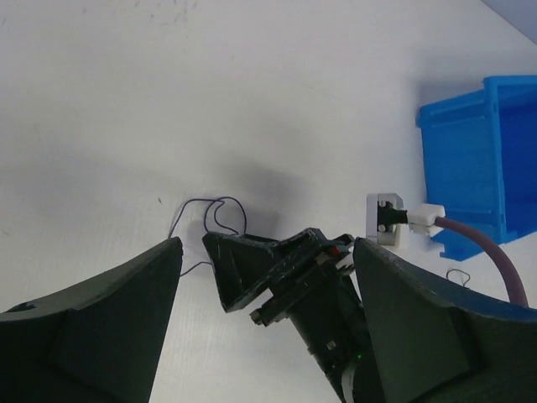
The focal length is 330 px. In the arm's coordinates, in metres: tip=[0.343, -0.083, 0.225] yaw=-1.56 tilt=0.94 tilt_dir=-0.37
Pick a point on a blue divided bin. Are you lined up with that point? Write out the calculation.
Blue divided bin: pixel (480, 133)
Spot straight below the gripper: (177, 217)
Error right in the image: about 0.349 m
Error up in the image: about 0.096 m
Image right, in the arm's axes = (cos(yaw), sin(yaw)) = (cos(-1.56), sin(-1.56)) = (0.011, -1.000)
Image up, in the arm's axes = (-sin(yaw), cos(yaw)) = (1.000, 0.011)
Move = error right * image right + error up * image up = 0.349 * (0.011, -1.000) + 0.096 * (1.000, 0.011) = (0.100, -0.348) m
Goal = tip + move = (0.343, -0.083) + (0.100, -0.348) = (0.443, -0.431) m
Length of the move = sqrt(0.100^2 + (-0.348)^2) = 0.362 m
Lined up (within 0.02 m)? 0.362 >= 0.02, so no
